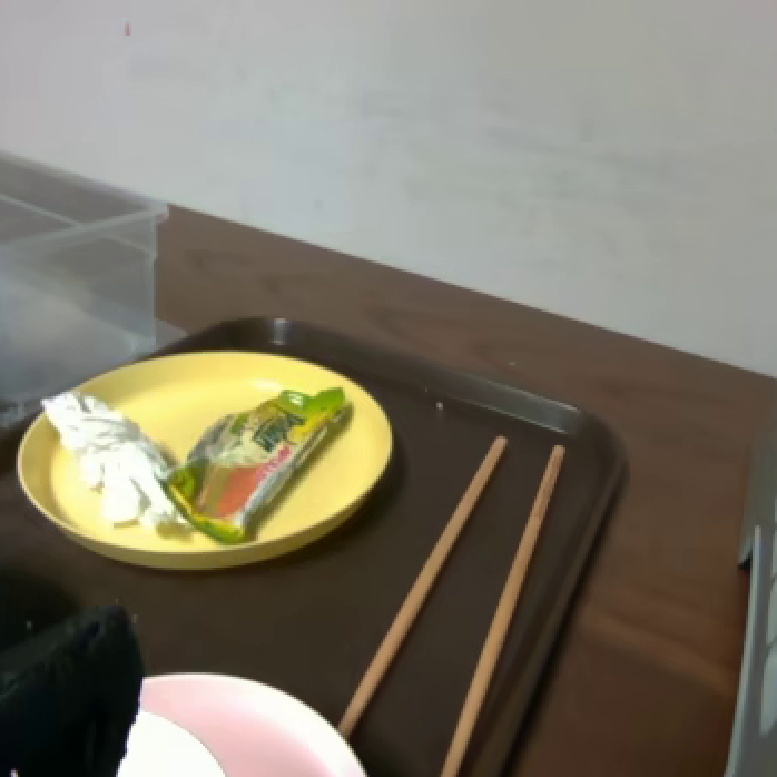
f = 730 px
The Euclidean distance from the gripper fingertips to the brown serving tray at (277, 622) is 23.5 cm.
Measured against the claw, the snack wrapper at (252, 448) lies left.
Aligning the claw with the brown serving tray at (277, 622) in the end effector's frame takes 8.7 cm to the left and 14.2 cm down.
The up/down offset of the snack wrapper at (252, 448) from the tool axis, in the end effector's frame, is 11.5 cm down.
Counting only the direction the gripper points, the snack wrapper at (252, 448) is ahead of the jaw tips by 27.0 cm.
